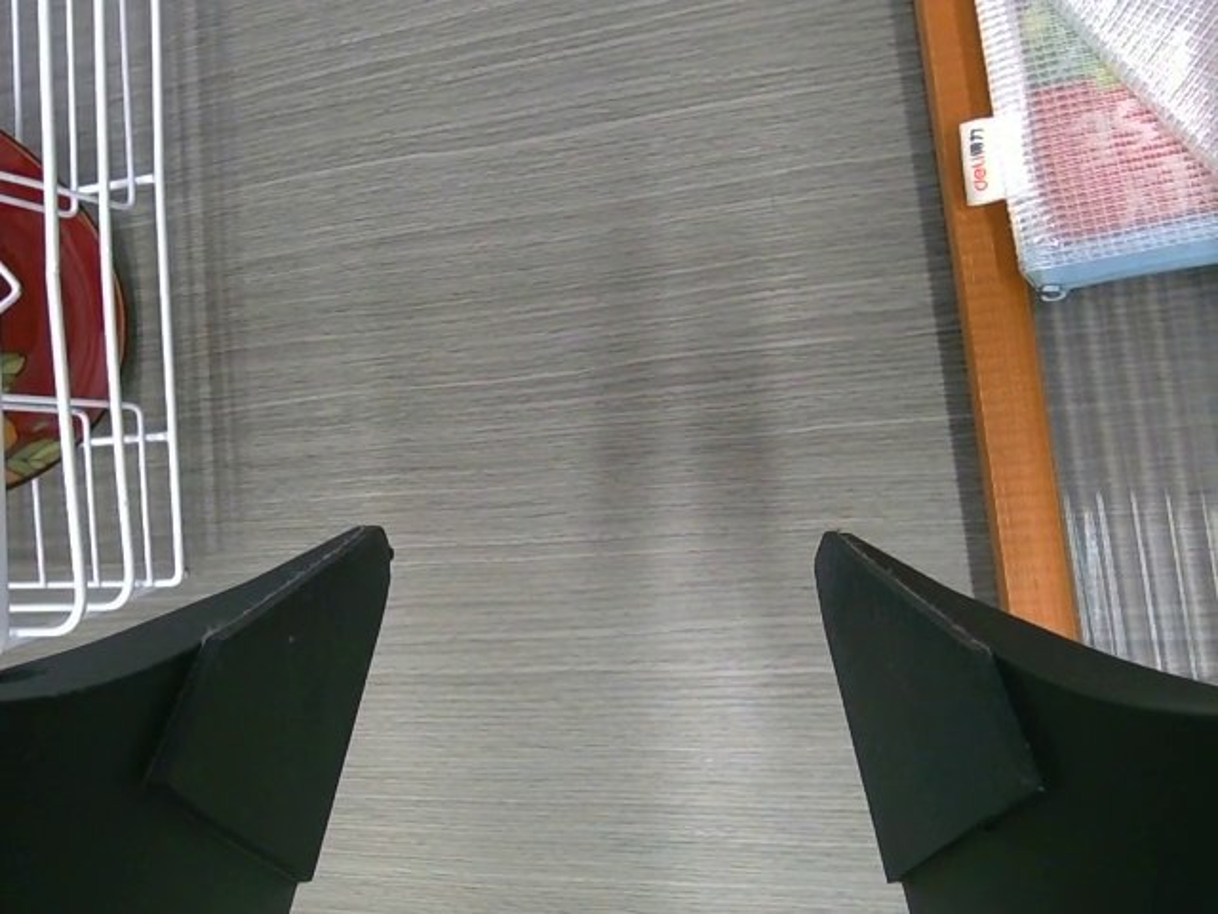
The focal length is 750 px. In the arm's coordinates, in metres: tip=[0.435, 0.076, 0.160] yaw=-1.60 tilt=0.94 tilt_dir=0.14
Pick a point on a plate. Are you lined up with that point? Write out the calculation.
Plate: pixel (31, 433)
Going straight down, the gripper lands at: (689, 521)
Offset right in the image ≈ -0.280 m
Offset up in the image ≈ 0.035 m
Image right, in the arm's axes = (cos(yaw), sin(yaw)) = (cos(-1.60), sin(-1.60)) = (-0.029, -1.000)
Image up, in the arm's axes = (-sin(yaw), cos(yaw)) = (1.000, -0.029)
Move = offset right * image right + offset up * image up = -0.280 * (-0.029, -1.000) + 0.035 * (1.000, -0.029) = (0.043, 0.279) m
New position = tip + move = (0.435, 0.076) + (0.043, 0.279) = (0.478, 0.355) m
Length of the move = sqrt(0.043^2 + 0.279^2) = 0.282 m
Lined up (within 0.02 m)? 0.282 >= 0.02, so no
